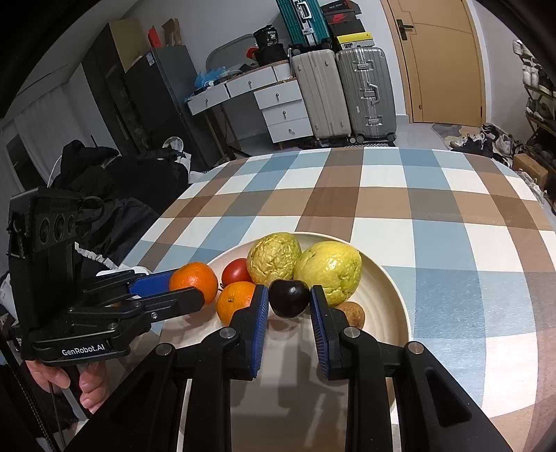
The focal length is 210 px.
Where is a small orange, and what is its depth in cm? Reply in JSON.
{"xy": [236, 301], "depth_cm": 15.0}
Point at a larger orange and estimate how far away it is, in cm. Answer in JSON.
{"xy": [195, 280], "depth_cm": 15.3}
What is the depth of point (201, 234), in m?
0.30
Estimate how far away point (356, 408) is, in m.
0.04
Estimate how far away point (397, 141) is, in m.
1.36
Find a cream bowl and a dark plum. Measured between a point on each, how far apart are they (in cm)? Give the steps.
Cream bowl: at (400, 303), depth ≈ 12.3 cm
Dark plum: at (289, 298), depth ≈ 12.0 cm
Gap in the image plane ≈ 7.3 cm
Depth gap = 12.3 - 12.0 = 0.3 cm
Total distance = sqrt(gap in the image plane^2 + depth gap^2) = sqrt(7.3^2 + 0.3^2) = 7.3 cm
